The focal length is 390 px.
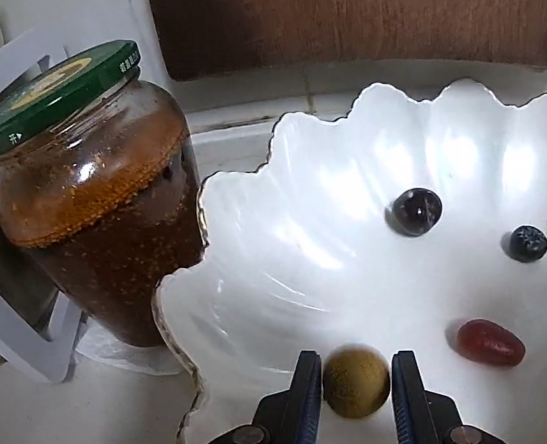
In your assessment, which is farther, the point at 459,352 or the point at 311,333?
the point at 311,333

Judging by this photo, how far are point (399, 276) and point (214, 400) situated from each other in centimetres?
12.3

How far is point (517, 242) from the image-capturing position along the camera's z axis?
0.609 ft

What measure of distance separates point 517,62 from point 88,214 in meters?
0.237

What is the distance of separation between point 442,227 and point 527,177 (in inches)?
2.84

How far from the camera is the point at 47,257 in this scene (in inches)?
5.92

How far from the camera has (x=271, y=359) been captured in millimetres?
159

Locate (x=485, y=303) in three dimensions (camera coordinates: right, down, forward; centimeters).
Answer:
(10.7, 4.1, 17.6)

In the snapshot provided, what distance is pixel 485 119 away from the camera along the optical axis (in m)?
0.223

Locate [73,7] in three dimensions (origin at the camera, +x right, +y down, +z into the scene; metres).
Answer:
(-0.154, -0.157, 0.230)

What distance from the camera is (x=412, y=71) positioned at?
23.7 centimetres

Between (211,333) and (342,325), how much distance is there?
0.071 m

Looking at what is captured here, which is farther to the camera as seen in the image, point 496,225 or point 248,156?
point 248,156

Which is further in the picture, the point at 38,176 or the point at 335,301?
the point at 335,301

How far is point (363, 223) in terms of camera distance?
221 mm

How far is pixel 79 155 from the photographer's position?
5.51 inches

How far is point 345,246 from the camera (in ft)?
0.703
